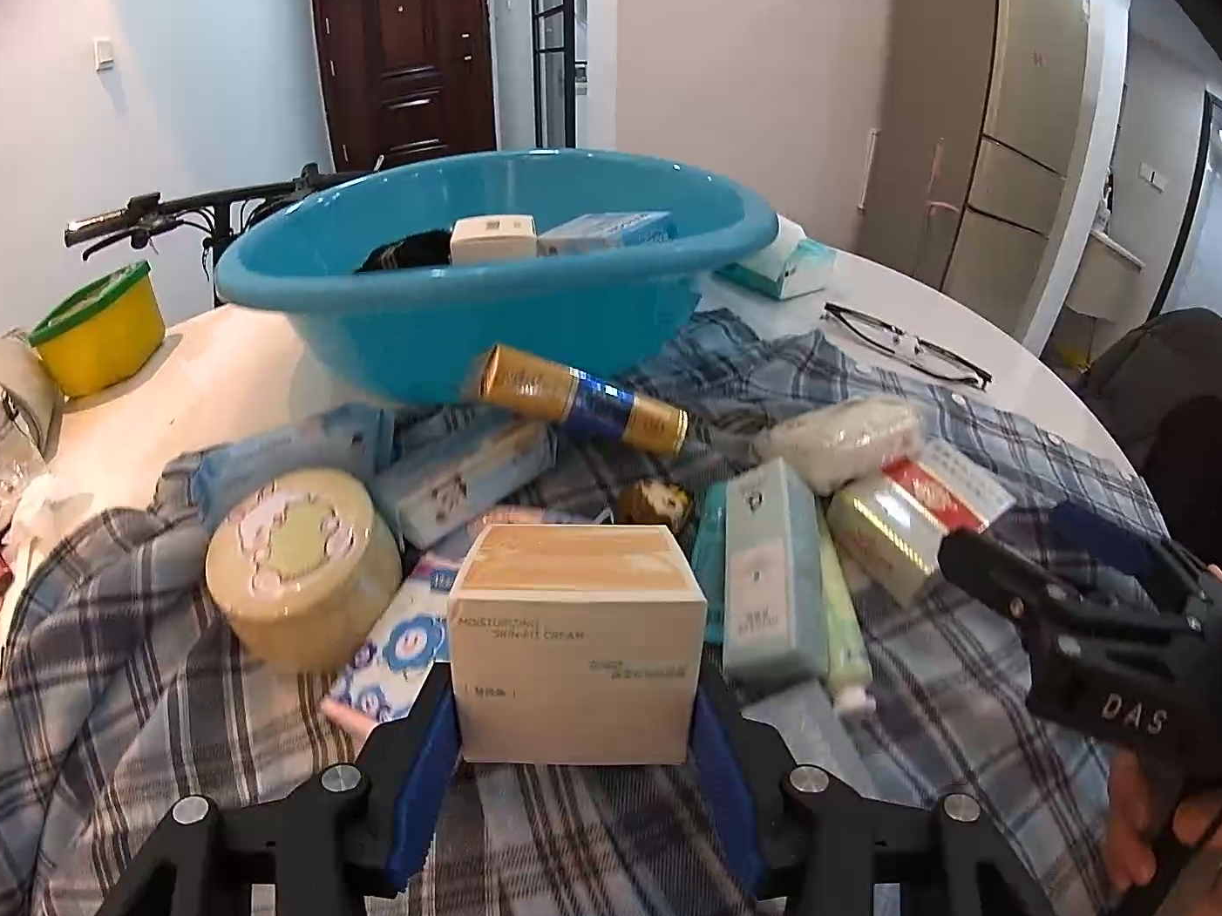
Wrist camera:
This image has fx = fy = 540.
Input: How wide does the gold-and-blue tube box @ (584, 397) measure in mm? Roughly is fine.
Output: Approximately 21 millimeters
Input: Roughly how far is the blue basin @ (487, 270) from the gold-and-blue tube box @ (584, 397) in the actual scene in mm? Roughly is fine.
Output: Approximately 60 millimeters
Input: Quick one: the cream skin-cream box @ (575, 636) or the round tin, which is farther out from the camera?
Output: The round tin
Input: Camera-to-gold-and-blue tube box @ (584, 397) range in mm? Roughly is fine.
Output: Approximately 196 millimeters
Input: Give the 3D distance separating the pale blue carton @ (766, 567) and the round tin @ (301, 559). [mm] Roughly is fine.
Output: Approximately 154 millimeters
